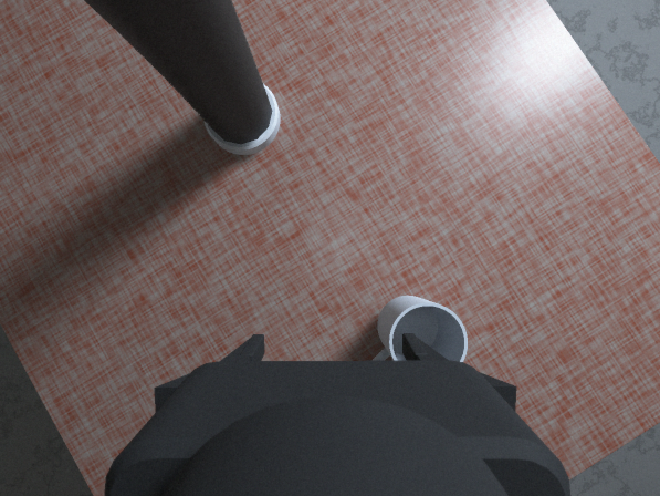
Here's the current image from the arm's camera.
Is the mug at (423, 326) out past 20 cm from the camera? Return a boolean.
true
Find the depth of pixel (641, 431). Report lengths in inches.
15.9 in
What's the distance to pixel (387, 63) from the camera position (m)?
0.431 m
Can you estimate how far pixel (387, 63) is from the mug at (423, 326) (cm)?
32.4 cm
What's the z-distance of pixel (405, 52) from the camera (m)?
0.432 m
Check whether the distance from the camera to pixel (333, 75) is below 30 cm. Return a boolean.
false
